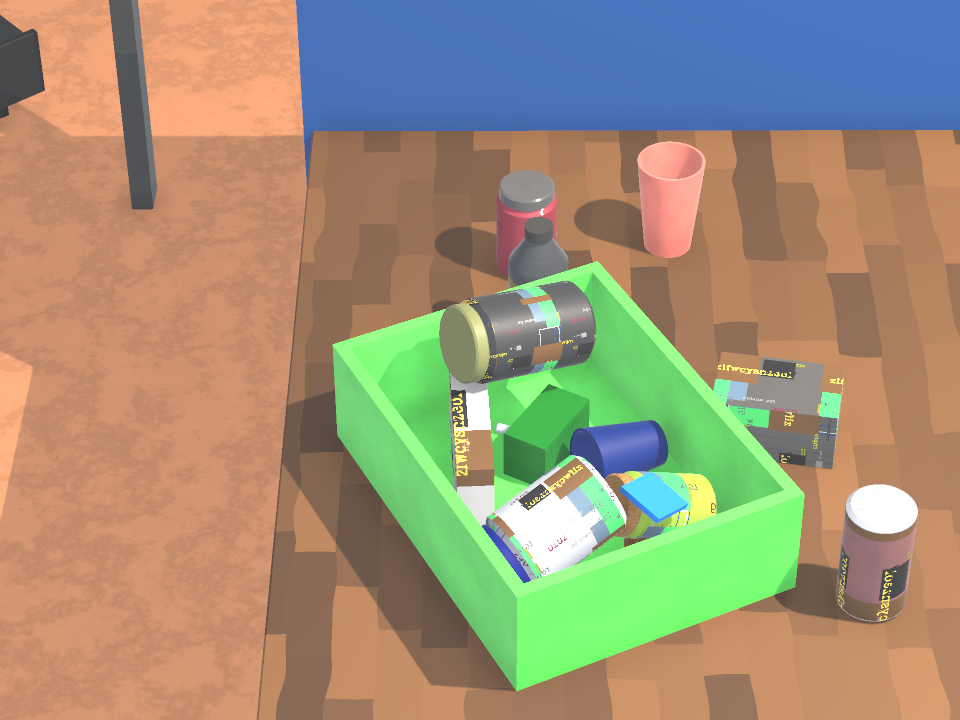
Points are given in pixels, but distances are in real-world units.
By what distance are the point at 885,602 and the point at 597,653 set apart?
0.275m

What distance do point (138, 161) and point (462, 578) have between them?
1.651 metres

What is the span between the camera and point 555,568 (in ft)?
7.872

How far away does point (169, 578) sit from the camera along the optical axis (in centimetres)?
335.8

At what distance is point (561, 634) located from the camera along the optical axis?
7.758 ft

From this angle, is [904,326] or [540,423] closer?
[540,423]

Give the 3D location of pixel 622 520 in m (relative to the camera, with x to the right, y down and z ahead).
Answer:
(0.132, 0.149, 2.414)

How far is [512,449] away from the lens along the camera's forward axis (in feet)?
8.467

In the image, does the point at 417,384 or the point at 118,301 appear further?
the point at 118,301

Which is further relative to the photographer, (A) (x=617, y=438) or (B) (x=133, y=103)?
(B) (x=133, y=103)

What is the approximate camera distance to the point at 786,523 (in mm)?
2422

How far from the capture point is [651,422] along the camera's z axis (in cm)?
258.7

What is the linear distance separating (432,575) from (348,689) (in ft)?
0.548

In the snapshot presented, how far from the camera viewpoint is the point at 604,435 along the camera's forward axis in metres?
2.549

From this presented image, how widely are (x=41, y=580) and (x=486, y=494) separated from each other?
1.050 metres

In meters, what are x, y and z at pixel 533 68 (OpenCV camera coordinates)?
(0.062, -0.339, 3.025)

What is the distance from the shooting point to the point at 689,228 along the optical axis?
286.9 centimetres
